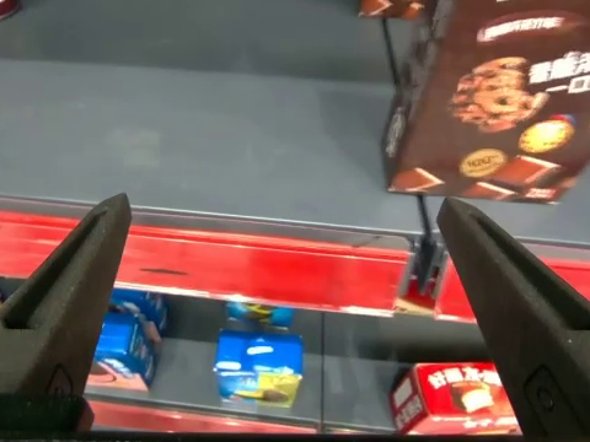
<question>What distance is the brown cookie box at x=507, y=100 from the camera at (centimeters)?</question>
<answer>18.5 centimeters</answer>
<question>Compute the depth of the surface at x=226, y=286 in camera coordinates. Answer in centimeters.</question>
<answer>23.2 centimeters</answer>
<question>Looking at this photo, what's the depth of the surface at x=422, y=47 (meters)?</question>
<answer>0.188 meters</answer>
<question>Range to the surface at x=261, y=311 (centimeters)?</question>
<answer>57.1 centimeters</answer>
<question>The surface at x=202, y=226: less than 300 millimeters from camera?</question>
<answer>Yes</answer>
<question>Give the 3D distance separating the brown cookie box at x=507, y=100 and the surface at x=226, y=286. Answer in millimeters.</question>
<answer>168 millimeters</answer>
